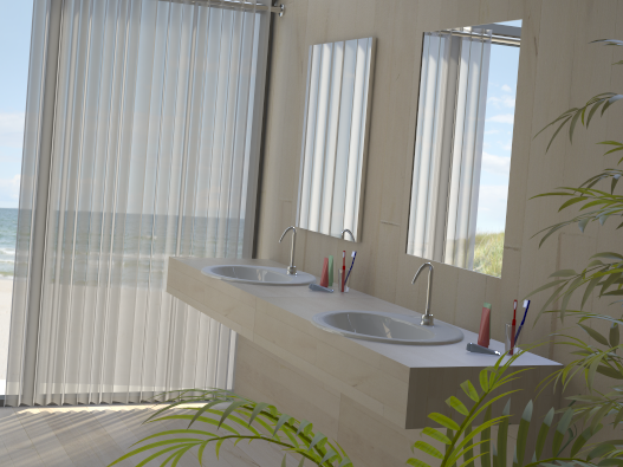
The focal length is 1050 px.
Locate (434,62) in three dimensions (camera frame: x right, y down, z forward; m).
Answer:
(0.47, -0.65, 3.95)

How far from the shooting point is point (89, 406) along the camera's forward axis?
5.24 m

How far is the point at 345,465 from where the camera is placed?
5.33 feet

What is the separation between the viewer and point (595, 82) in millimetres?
3090

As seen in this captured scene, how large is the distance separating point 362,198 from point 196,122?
1.19 metres

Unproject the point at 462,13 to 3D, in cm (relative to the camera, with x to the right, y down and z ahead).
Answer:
(55, -80, 377)

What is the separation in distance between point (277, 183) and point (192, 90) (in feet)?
2.10

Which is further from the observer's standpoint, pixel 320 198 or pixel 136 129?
pixel 136 129

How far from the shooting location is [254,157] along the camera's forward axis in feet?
17.6

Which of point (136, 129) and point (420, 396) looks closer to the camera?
point (420, 396)

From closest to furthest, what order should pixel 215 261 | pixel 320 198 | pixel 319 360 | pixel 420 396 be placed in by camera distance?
pixel 420 396 → pixel 319 360 → pixel 320 198 → pixel 215 261

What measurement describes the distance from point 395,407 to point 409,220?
3.88ft

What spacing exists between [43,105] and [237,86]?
3.16ft

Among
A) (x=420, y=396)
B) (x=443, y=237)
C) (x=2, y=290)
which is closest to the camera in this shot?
(x=420, y=396)

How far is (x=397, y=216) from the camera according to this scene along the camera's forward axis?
13.7 ft

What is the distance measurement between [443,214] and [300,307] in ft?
2.06

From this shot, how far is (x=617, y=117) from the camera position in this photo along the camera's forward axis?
300cm

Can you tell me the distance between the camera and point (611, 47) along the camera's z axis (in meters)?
3.03

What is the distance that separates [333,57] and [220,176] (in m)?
0.96

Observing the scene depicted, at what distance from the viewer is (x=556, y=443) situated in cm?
180

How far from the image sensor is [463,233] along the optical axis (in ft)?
12.2

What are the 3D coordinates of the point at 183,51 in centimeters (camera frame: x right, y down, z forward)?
(-64, -91, 518)
